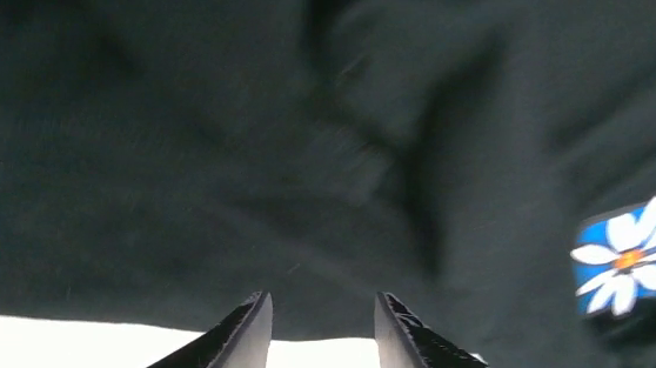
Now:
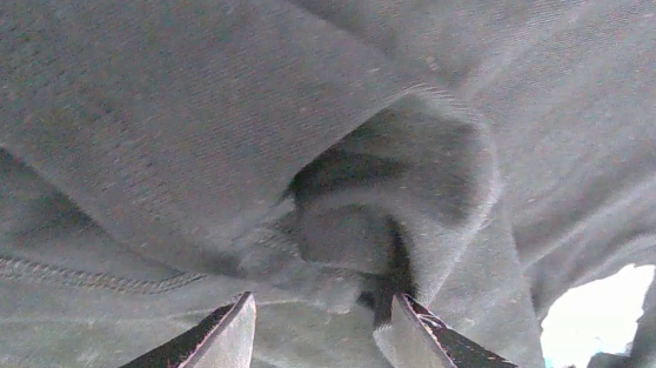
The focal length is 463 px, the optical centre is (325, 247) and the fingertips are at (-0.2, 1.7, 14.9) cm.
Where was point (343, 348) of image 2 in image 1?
[366, 243]
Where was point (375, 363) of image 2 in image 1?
[398, 262]
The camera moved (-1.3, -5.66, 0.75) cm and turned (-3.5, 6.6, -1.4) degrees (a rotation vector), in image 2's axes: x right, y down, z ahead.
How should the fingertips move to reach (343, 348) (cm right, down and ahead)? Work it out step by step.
Same point in image 1: (366, 243)
Lens distortion: small
With the camera's turn undone = (366, 243) rotated by (3.5, -6.6, 1.4) degrees = (313, 215)
Shift in y = 215 - 348 = -133 px
Pixels from centre = 215 - 247 = -32 px
Depth = (focal length * move down - pixels from centre * move ahead) / shift = (463 * (-5.66) - (-32) * 0.75) / (-133) = (-2620.58 - (-24)) / (-133) = -2596.58 / (-133) = 19.5 cm
Right of the camera = (x - centre x) * depth / focal length = (343 - 325) * 19.5 / 463 = 0.8 cm
Down from the camera = (y - centre y) * depth / focal length = (348 - 247) * 19.5 / 463 = 4.3 cm
Offset = (right, down, depth) - fingertips = (0.8, 4.3, 19.5) - (-0.2, 1.7, 14.9) = (1.0, 2.6, 4.6) cm
Between the fingers? no
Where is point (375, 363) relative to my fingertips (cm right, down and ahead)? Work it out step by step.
Same point in image 1: (398, 262)
Lens distortion: small
With the camera's turn undone = (398, 262) rotated by (3.5, -6.6, 1.4) degrees = (344, 235)
Shift in y = 235 - 363 = -128 px
Pixels from centre = 235 - 247 = -12 px
Depth = (focal length * move down - pixels from centre * move ahead) / shift = (463 * (-5.66) - (-12) * 0.75) / (-128) = (-2620.58 - (-9)) / (-128) = -2611.58 / (-128) = 20.4 cm
Right of the camera = (x - centre x) * depth / focal length = (375 - 325) * 20.4 / 463 = 2.2 cm
Down from the camera = (y - centre y) * depth / focal length = (363 - 247) * 20.4 / 463 = 5.1 cm
Offset = (right, down, depth) - fingertips = (2.2, 5.1, 20.4) - (-0.2, 1.7, 14.9) = (2.4, 3.4, 5.5) cm
Between the fingers? no
